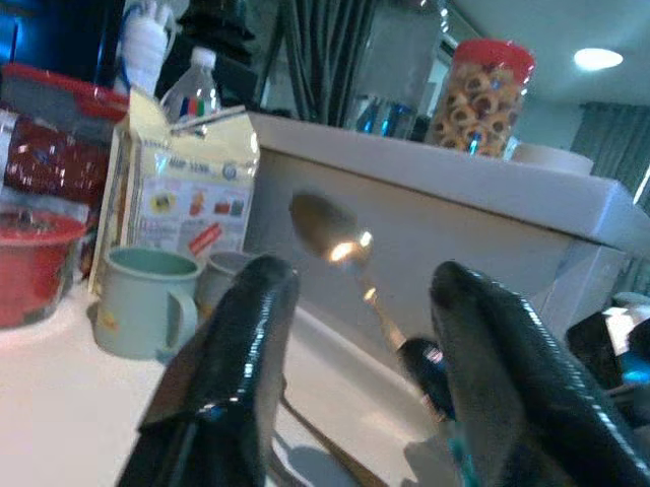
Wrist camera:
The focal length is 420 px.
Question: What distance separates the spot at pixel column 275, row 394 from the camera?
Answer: 7.3 cm from the camera.

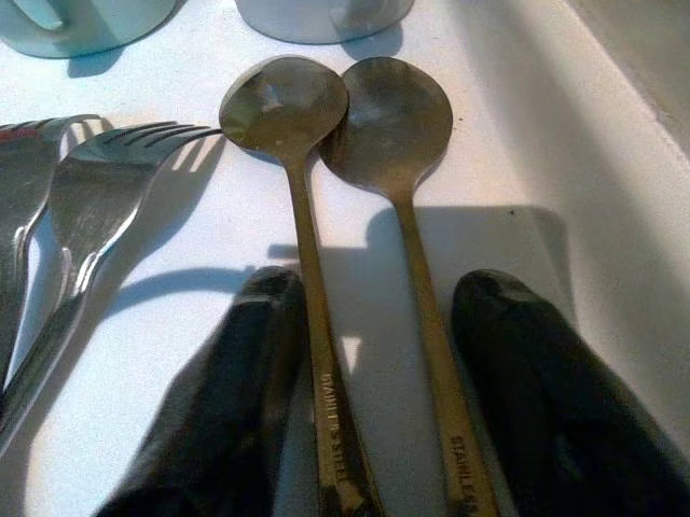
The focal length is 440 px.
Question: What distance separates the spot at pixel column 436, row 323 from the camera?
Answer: 9.6 cm from the camera.

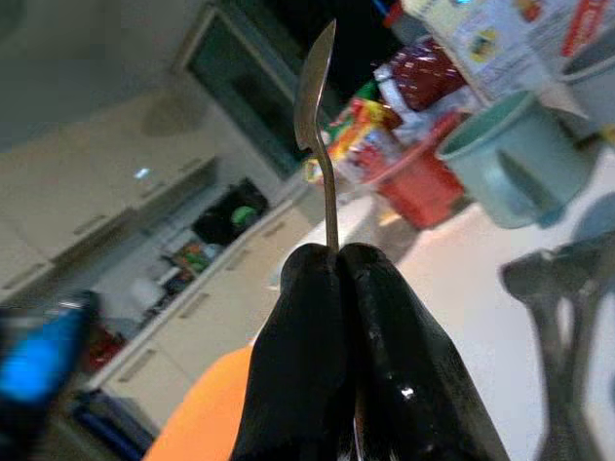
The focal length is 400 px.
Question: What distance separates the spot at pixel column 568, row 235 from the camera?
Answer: 25.0 cm from the camera.

